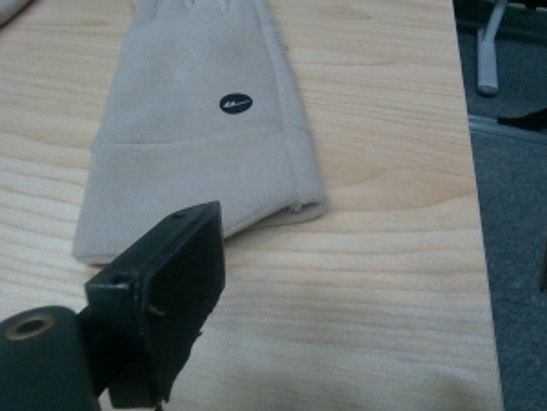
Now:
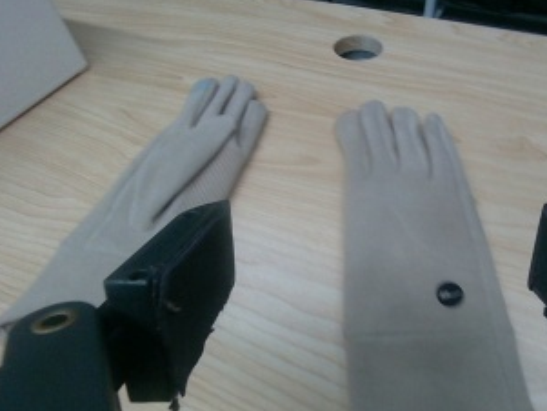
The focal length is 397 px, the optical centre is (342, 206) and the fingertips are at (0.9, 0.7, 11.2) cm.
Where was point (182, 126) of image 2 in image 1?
out of view
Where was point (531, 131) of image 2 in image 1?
[354, 1]
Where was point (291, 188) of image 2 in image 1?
[64, 44]
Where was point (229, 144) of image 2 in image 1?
out of view
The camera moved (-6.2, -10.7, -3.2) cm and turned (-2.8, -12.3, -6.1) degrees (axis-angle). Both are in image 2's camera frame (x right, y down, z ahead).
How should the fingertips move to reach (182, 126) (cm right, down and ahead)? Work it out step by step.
Same point in image 1: out of view, so can't triangulate
Depth ≈ 31.0 cm
Right of the camera = (x - centre x) · depth / focal length = (182 - 342) · 31.0 / 397 = -12.5 cm
Down from the camera = (y - centre y) · depth / focal length = (126 - 206) · 31.0 / 397 = -6.2 cm
From the fingertips = (right, down, depth) - fingertips = (-12.5, -6.2, 31.0) - (0.9, 0.7, 11.2) = (-13.4, -6.9, 19.8) cm
Would closing now pinch that exact spot? no
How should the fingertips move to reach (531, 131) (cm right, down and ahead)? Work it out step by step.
Same point in image 1: (354, 1)
Lens distortion: small
With the camera's turn undone = (354, 1) rotated by (2.8, 12.3, 6.1) degrees = (467, -25)
Disparity in y = -25 - 131 = -156 px
Pixels from centre = -25 - 206 = -231 px
Depth = (focal length · move down - pixels from centre · move ahead) / disparity = (397 · (-10.7) - (-231) · (-3.2)) / (-156) = (-4247.9 - 739.2) / (-156) = -4987.1 / (-156) = 32.0 cm
Right of the camera = (x - centre x) · depth / focal length = (531 - 342) · 32.0 / 397 = 15.2 cm
Down from the camera = (y - centre y) · depth / focal length = (131 - 206) · 32.0 / 397 = -6.0 cm
From the fingertips = (right, down, depth) - fingertips = (15.2, -6.0, 32.0) - (0.9, 0.7, 11.2) = (14.3, -6.7, 20.8) cm
Would closing now pinch that exact spot? no
